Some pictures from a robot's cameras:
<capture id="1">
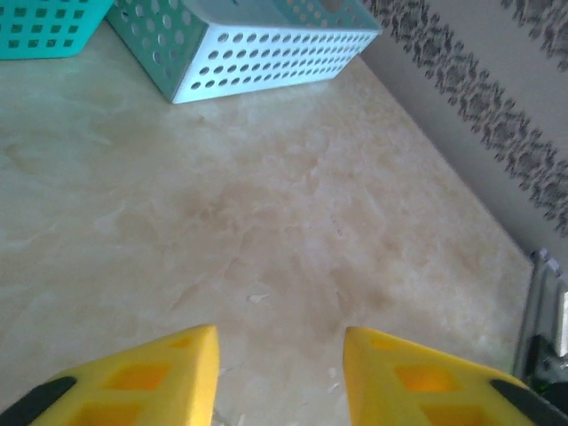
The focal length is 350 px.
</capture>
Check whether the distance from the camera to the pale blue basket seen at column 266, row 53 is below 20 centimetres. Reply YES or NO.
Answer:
NO
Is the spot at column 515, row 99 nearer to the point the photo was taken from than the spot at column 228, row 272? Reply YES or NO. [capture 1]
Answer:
NO
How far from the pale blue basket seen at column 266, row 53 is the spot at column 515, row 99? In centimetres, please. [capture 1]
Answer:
43.9
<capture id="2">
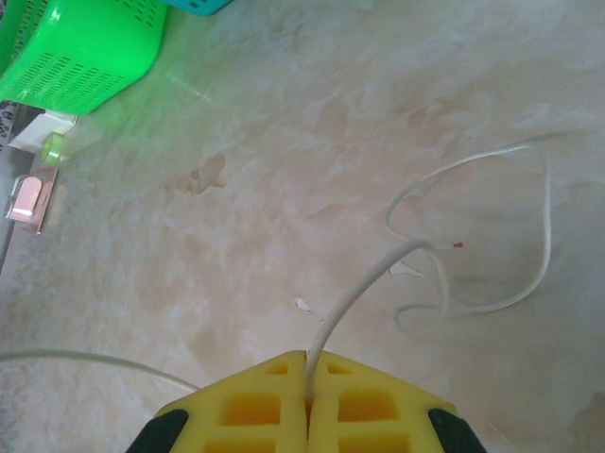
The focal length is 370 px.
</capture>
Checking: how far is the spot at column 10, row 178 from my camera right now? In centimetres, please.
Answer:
63.7
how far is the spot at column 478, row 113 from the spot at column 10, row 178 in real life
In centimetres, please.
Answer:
75.8
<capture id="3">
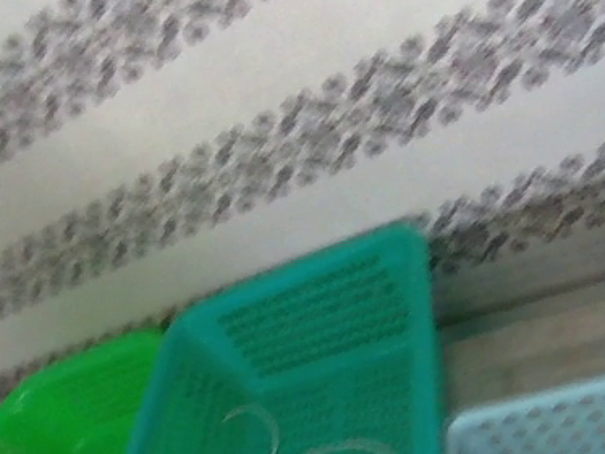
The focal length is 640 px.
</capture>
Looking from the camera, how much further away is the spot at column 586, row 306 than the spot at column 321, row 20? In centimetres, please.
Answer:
7.6
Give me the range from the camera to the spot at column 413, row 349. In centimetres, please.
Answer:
40.2
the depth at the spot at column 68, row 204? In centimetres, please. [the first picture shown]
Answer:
19.7
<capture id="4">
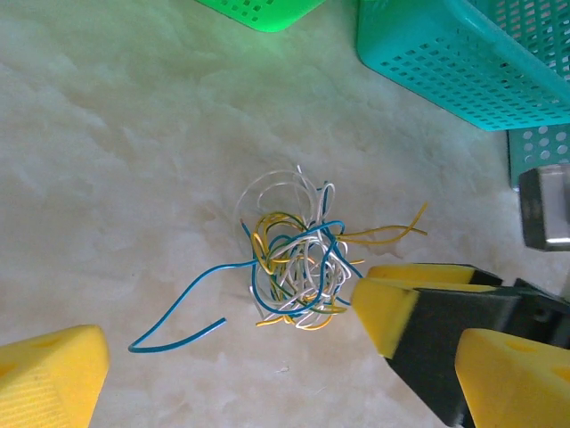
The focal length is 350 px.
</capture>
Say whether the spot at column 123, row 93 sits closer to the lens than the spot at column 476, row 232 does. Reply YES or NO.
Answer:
YES
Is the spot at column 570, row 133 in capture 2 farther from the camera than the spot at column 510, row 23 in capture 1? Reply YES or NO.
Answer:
NO
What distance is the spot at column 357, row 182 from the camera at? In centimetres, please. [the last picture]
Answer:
28.0
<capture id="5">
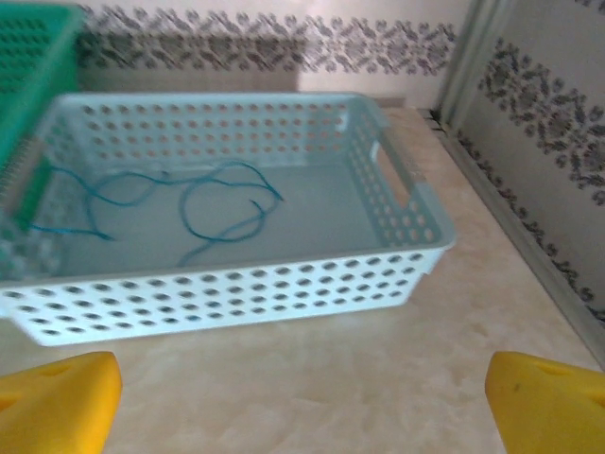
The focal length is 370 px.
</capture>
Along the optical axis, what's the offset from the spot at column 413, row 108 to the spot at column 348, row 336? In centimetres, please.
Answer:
-25.9
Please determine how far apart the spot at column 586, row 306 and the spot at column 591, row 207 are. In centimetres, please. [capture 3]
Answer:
7.8
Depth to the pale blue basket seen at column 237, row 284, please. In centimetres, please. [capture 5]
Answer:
23.0
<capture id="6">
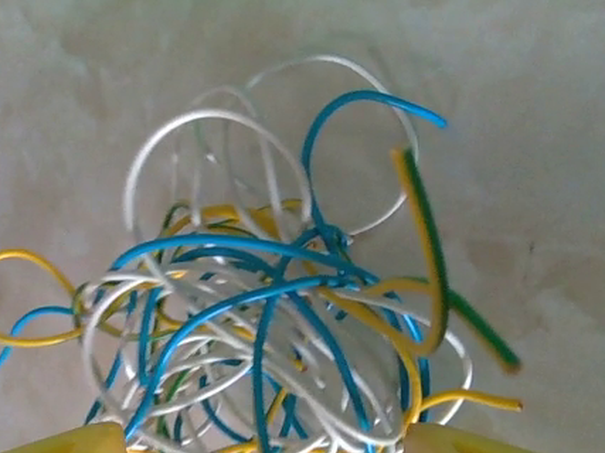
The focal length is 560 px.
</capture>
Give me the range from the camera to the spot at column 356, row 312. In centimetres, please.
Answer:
10.5
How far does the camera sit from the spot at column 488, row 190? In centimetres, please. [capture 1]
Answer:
58.9
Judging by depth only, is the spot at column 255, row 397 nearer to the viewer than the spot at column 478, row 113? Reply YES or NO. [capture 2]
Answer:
YES
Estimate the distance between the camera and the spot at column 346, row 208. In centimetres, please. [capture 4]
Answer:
27.0
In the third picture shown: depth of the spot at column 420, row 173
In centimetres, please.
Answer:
47.6
